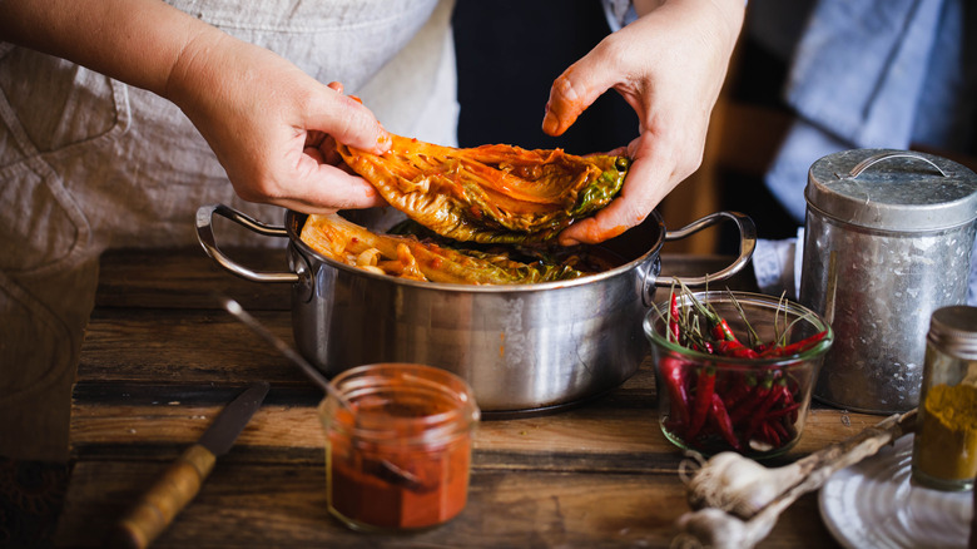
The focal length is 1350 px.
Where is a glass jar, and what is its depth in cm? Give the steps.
Location: (398, 446)
Opposite edges: (381, 530), (413, 365)
Size in pixels = sqrt((413 - 381)^2 + (530 - 365)^2) = 168 px
Actual size: about 9.3 cm
Depth = focal length * actual size / size in pixels = 1350 * 9.3 / 168 = 74.7 cm
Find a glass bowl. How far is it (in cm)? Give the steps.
Location: (737, 381)
Opposite edges: (656, 386), (824, 354)
Size in pixels = sqrt((824 - 656)^2 + (386 - 354)^2) = 171 px
Actual size: about 10.4 cm
Depth = focal length * actual size / size in pixels = 1350 * 10.4 / 171 = 82.1 cm
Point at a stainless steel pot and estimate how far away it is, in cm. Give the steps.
Location: (479, 317)
Opposite edges: (204, 250), (734, 272)
Size in pixels = sqrt((734 - 204)^2 + (272 - 250)^2) = 530 px
Actual size: about 33.5 cm
Depth = focal length * actual size / size in pixels = 1350 * 33.5 / 530 = 85.3 cm
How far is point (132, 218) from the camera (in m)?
1.13
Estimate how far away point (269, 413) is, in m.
0.88
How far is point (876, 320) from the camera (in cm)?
87.1
